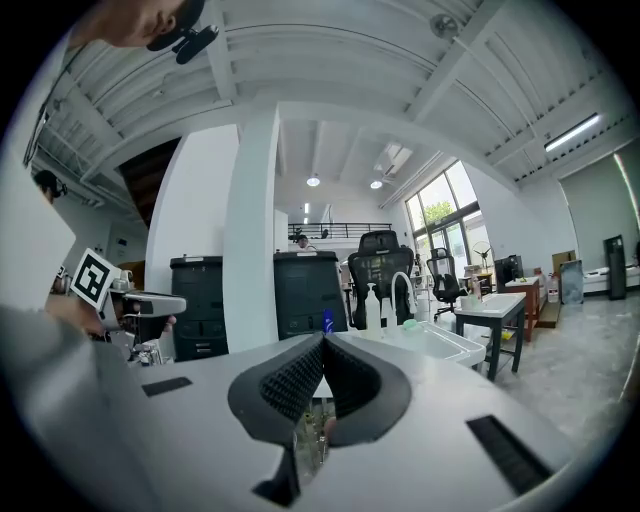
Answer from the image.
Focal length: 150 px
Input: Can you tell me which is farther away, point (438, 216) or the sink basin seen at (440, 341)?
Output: Point (438, 216)
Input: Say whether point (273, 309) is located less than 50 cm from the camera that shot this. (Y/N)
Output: N
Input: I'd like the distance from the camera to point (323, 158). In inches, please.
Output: Approximately 232.4 in
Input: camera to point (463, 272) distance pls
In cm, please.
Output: Approximately 415.8 cm
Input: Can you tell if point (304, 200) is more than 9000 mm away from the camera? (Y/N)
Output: N
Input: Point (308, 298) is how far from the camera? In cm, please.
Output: Approximately 101.7 cm
